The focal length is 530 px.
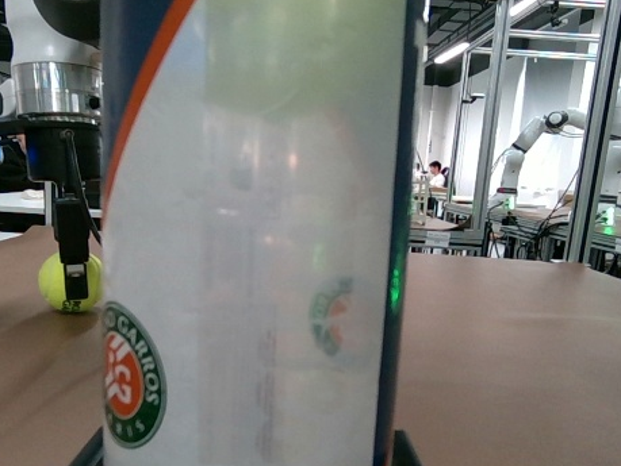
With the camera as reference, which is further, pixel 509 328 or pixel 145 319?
pixel 509 328

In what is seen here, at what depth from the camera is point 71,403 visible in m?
0.341

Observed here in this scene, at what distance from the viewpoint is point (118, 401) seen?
104mm

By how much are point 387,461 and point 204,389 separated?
46 mm

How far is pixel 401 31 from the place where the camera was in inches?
3.90

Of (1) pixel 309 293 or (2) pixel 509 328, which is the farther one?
(2) pixel 509 328

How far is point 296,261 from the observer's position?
9.4 centimetres

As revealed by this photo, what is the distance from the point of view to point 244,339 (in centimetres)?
9.4

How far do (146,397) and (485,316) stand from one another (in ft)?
2.038

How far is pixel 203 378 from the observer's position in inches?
3.73

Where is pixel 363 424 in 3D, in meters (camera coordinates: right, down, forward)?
(0.011, 0.038, 0.103)

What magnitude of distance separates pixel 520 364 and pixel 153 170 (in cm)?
48.0

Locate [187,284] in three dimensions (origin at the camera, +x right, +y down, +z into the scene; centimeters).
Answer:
(-2.2, 0.9, 9.4)

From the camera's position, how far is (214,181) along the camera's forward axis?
0.092 metres

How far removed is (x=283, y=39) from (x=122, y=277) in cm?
5.3

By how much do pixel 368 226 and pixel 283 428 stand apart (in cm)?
4.1

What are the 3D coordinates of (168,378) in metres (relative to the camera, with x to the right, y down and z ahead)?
(-0.027, 0.028, 0.096)

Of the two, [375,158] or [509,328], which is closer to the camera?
[375,158]

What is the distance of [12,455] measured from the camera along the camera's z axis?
0.898 ft

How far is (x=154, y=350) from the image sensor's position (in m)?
0.097

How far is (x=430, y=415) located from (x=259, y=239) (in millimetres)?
321
